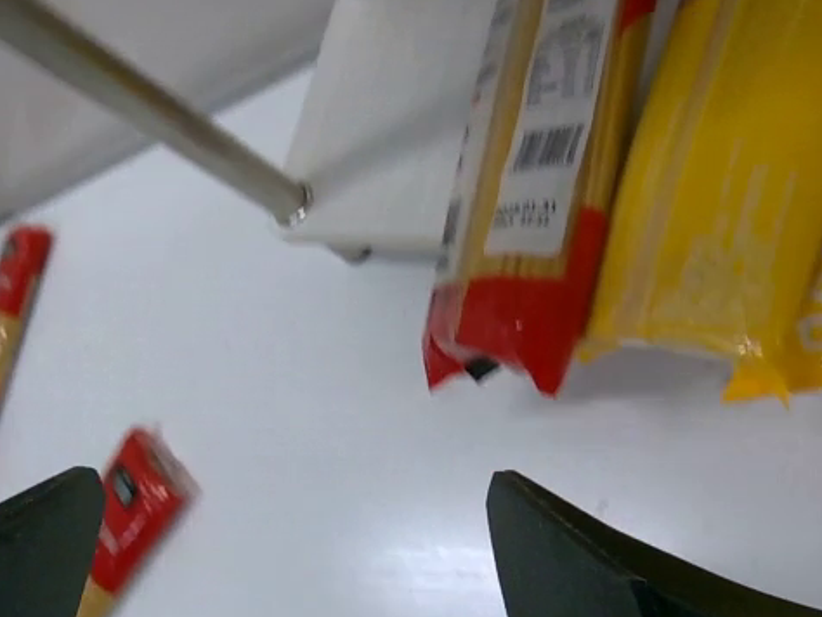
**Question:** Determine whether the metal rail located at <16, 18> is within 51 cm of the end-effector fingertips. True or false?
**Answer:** True

